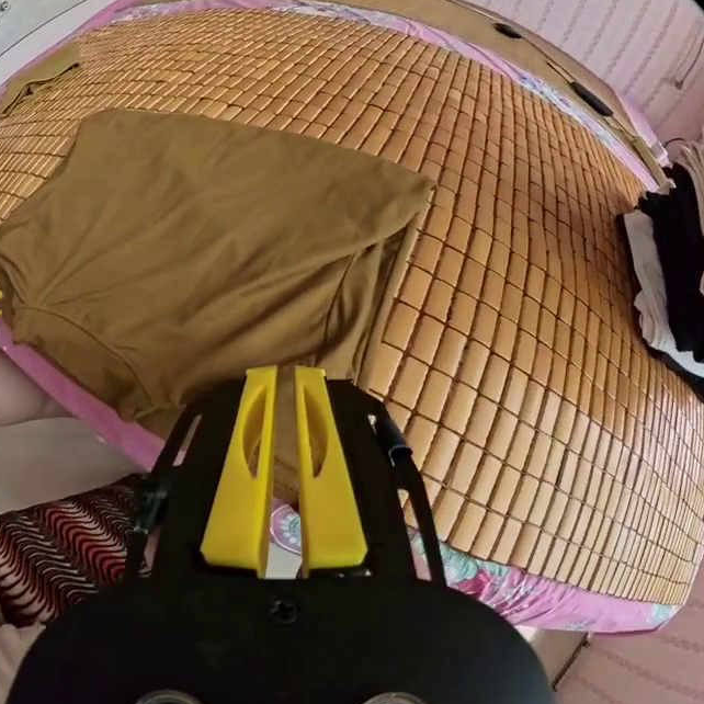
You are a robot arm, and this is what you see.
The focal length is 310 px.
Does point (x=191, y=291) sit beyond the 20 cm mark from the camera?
yes

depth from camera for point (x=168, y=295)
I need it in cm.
It's 23.9 cm away.

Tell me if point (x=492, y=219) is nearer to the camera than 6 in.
no

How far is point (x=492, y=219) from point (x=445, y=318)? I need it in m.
approx 0.157 m

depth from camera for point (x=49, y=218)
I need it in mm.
Maybe 229 mm.

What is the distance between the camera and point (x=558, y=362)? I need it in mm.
302 mm, roughly.

